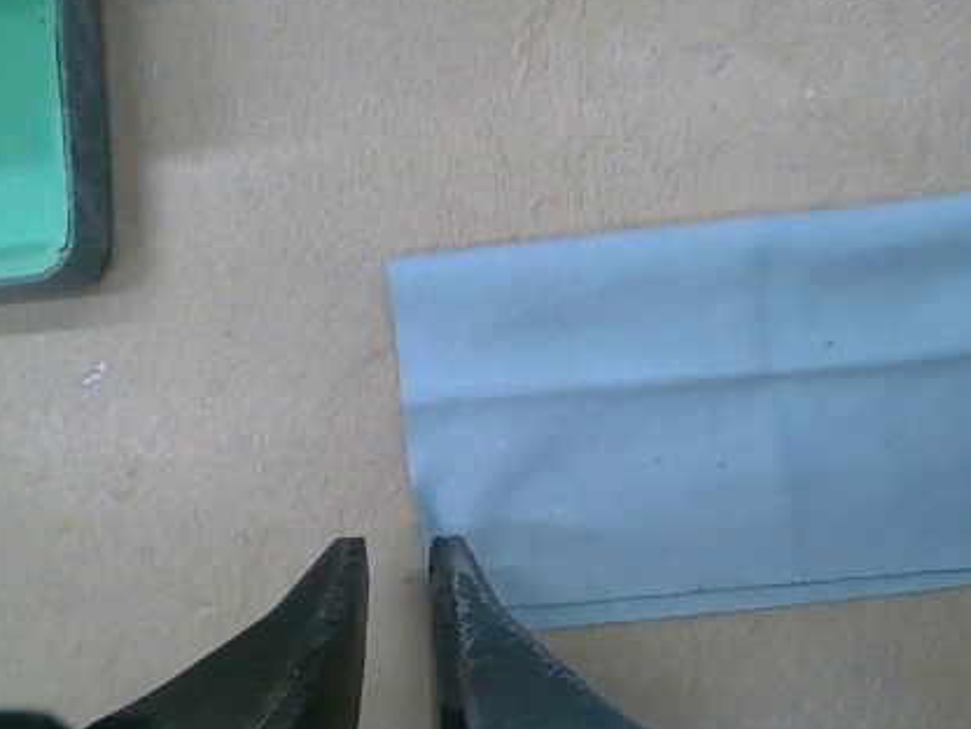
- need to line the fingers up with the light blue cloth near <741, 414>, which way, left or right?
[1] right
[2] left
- [1]
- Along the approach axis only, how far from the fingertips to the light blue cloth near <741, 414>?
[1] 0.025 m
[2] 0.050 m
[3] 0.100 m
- [1]
